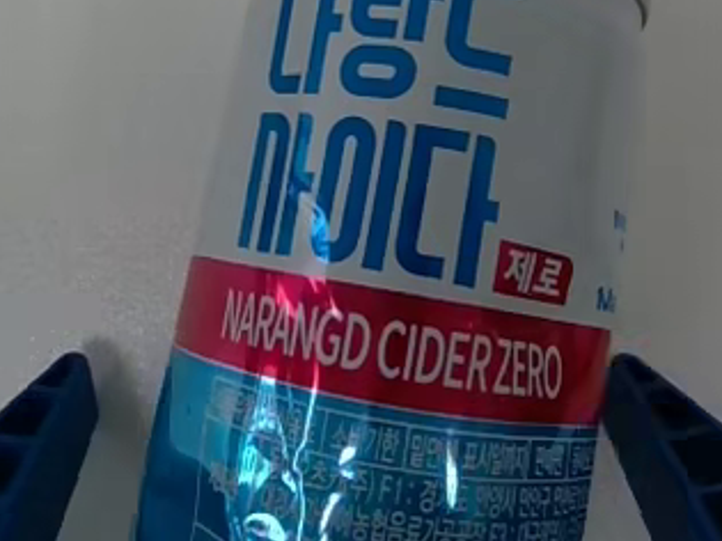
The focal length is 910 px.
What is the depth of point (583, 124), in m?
0.101
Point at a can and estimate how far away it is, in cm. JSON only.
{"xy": [379, 425], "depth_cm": 9.1}
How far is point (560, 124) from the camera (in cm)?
9.9
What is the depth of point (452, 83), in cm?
9.7
